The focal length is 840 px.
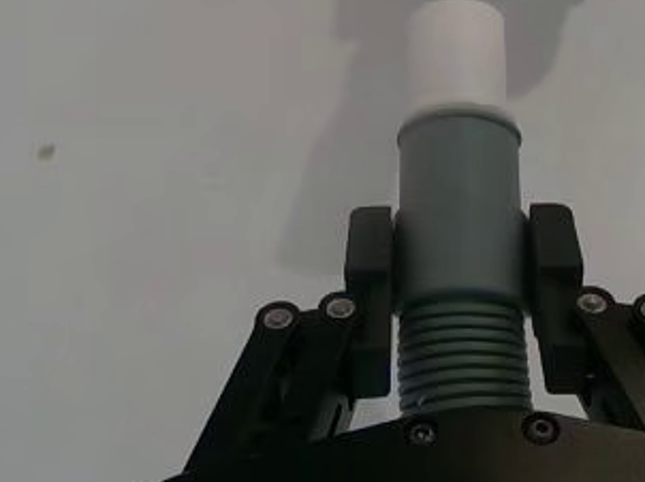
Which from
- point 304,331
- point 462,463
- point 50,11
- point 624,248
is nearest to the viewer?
point 462,463

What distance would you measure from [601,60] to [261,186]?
0.126 meters

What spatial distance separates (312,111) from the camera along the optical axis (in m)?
0.296

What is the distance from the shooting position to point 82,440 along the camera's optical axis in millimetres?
265

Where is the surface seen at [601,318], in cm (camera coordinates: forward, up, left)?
(14.3, -1.4, -4.8)

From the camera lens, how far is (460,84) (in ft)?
0.550

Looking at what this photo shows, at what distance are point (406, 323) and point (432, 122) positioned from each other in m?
0.041

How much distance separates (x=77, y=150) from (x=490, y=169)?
186 mm

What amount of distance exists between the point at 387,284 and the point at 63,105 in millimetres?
196

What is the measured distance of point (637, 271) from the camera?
25.2 cm

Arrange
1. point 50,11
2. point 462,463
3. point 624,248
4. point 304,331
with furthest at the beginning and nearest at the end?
1. point 50,11
2. point 624,248
3. point 304,331
4. point 462,463

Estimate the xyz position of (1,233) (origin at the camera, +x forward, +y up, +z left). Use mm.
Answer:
(296, 3, 105)

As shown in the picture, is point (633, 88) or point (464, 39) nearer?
point (464, 39)

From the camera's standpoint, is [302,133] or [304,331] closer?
[304,331]

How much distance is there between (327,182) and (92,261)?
8.0cm

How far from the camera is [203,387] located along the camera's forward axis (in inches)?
10.39

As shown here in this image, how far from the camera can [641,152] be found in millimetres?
267

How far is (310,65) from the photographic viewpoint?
30.4 centimetres

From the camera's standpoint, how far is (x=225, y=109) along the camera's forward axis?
303mm

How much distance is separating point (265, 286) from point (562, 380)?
138 mm

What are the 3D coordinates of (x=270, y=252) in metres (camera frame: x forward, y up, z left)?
(0.278, -0.003, 0.016)

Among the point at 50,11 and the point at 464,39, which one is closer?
the point at 464,39

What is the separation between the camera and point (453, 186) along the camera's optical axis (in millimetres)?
160
